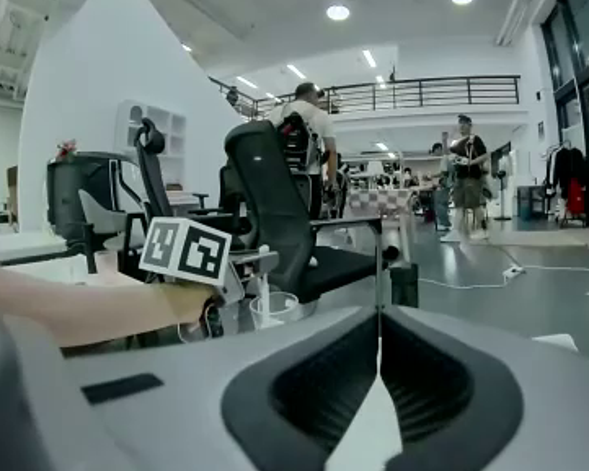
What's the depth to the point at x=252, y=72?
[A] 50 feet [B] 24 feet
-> [B]
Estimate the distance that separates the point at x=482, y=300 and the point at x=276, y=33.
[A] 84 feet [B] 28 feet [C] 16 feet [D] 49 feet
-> [B]
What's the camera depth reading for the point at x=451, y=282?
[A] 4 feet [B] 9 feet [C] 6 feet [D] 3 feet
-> [C]
